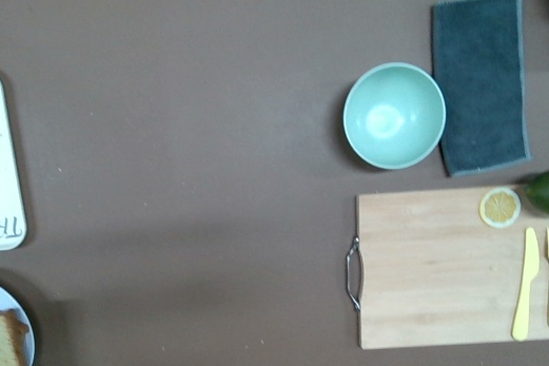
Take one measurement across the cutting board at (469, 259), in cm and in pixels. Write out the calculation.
Actual size ~ 23.9 cm
Endpoints: (466, 188), (474, 343)
Apparent size = sqrt((474 - 466)**2 + (343 - 188)**2) = 155 px
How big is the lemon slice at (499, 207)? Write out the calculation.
Actual size ~ 5.7 cm
Endpoints: (485, 222), (514, 193)
Apparent size = sqrt((514 - 485)**2 + (222 - 193)**2) = 41 px
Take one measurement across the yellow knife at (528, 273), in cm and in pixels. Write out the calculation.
Actual size ~ 16.6 cm
Endpoints: (519, 339), (534, 232)
Apparent size = sqrt((534 - 519)**2 + (339 - 232)**2) = 108 px
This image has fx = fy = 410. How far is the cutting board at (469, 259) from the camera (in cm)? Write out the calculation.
Distance from the camera = focal length * actual size / apparent size = 410 * 23.9 / 155 = 63.2 cm
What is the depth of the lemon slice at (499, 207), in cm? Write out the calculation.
Distance from the camera = focal length * actual size / apparent size = 410 * 5.7 / 41 = 57.0 cm
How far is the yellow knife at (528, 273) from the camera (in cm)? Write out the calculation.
Distance from the camera = focal length * actual size / apparent size = 410 * 16.6 / 108 = 63.0 cm
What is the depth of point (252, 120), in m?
0.584
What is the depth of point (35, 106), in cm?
58.5
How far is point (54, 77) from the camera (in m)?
0.579
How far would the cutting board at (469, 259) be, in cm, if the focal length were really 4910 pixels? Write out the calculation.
Distance from the camera = focal length * actual size / apparent size = 4910 * 23.9 / 155 = 757.1 cm
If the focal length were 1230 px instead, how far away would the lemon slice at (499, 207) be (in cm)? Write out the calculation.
Distance from the camera = focal length * actual size / apparent size = 1230 * 5.7 / 41 = 171.0 cm
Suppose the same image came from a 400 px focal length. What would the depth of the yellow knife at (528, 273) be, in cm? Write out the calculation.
Distance from the camera = focal length * actual size / apparent size = 400 * 16.6 / 108 = 61.5 cm
